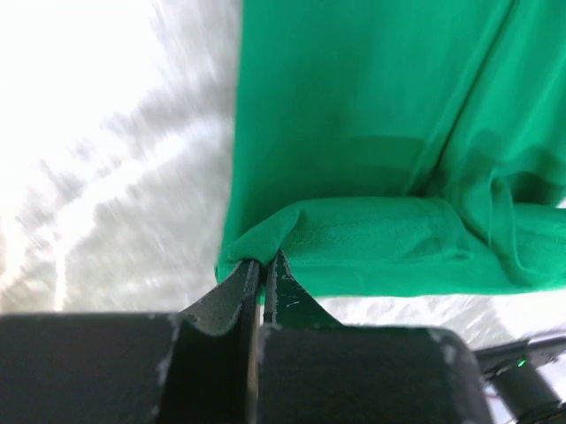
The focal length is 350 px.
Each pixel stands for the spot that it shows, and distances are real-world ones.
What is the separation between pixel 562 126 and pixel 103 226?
10.22 inches

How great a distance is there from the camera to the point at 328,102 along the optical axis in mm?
158

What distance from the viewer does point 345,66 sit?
14.9 cm

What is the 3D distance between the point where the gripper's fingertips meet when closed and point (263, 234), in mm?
9

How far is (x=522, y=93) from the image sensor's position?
6.99 inches

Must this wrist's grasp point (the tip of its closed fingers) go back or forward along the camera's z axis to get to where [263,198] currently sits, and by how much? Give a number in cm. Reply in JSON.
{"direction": "forward", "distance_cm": 3.1}

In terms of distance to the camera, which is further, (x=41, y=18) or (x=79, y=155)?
(x=79, y=155)

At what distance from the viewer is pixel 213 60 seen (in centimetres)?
13.4

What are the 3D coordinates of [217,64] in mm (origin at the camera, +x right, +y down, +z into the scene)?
(-25, -59, 135)

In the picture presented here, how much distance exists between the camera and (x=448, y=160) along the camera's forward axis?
7.72 inches

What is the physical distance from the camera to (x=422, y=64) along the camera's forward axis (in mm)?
158

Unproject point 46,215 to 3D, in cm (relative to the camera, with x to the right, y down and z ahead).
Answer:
(-11.0, 0.0, 16.0)

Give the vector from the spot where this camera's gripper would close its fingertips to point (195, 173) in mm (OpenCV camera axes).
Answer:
(-35, -37, 16)

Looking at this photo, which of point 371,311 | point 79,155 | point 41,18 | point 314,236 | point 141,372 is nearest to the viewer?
point 141,372

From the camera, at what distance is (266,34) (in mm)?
132

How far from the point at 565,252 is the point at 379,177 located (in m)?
0.13

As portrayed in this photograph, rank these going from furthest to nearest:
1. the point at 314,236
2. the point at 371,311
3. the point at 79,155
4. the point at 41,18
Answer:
1. the point at 371,311
2. the point at 314,236
3. the point at 79,155
4. the point at 41,18

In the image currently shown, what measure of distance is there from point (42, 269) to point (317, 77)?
17.0 cm

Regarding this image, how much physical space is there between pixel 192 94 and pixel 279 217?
0.220 ft

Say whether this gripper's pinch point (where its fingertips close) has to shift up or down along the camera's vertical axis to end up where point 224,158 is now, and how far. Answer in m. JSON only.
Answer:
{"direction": "up", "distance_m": 0.044}

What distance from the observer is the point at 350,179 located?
0.624 ft

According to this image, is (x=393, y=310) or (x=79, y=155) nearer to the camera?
(x=79, y=155)

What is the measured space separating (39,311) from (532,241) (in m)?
0.30

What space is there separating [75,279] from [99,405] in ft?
0.63

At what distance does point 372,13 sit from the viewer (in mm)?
137

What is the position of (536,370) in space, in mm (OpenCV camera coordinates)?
(340, 209, 457)

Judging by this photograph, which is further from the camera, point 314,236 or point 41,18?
point 314,236
